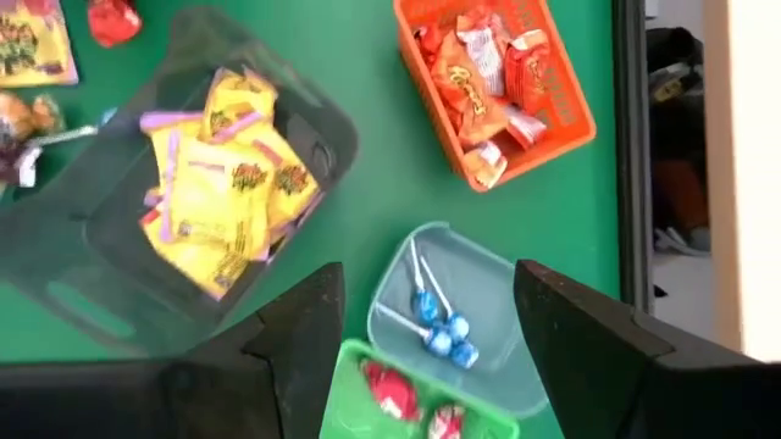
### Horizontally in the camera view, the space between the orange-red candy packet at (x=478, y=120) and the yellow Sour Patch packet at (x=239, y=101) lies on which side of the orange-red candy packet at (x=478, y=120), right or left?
left

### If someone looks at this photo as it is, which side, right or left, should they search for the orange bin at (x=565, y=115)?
right

